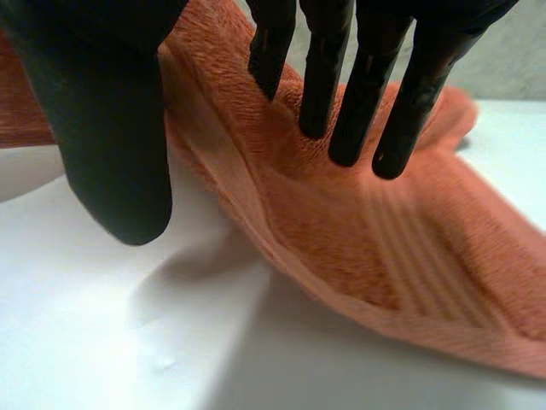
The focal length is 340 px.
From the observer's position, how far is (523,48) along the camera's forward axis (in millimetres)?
521

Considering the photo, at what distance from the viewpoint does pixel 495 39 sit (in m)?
0.53

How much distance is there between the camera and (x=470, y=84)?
1.849ft

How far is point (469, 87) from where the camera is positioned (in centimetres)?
56.5

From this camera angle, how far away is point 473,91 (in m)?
0.57

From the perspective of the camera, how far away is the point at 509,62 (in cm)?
53.4

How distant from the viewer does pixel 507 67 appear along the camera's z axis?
0.54 meters

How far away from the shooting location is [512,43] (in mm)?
523
